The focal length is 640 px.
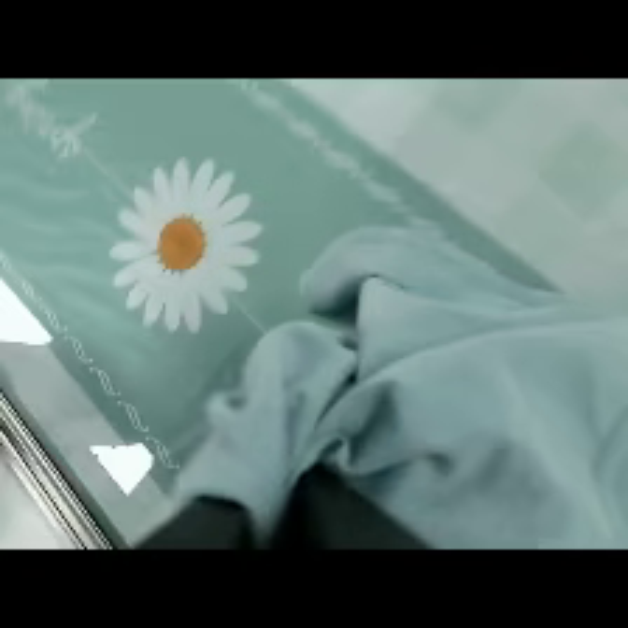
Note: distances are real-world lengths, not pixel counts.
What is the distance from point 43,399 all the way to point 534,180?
1.261ft

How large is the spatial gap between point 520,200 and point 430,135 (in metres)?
0.068

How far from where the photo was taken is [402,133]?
1.301 ft

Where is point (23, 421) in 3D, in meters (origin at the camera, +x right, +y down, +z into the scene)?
(-0.198, 0.058, 0.513)

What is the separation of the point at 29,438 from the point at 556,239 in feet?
1.315

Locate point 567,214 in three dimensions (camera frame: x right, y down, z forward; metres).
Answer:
(0.161, -0.074, 0.353)

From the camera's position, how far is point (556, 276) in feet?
1.159

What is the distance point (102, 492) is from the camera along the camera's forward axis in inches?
18.94

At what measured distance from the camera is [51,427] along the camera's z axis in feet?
1.654

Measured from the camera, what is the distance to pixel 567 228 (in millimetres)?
352

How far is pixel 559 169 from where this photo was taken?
356 mm

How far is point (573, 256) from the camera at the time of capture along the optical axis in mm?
349

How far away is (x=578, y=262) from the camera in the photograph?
1.143 ft

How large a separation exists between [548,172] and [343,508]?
282 mm

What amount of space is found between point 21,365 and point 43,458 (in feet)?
0.262

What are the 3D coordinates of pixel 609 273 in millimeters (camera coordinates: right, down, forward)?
(178, -40, 341)

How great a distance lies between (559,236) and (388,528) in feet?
0.884

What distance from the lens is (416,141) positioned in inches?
15.45
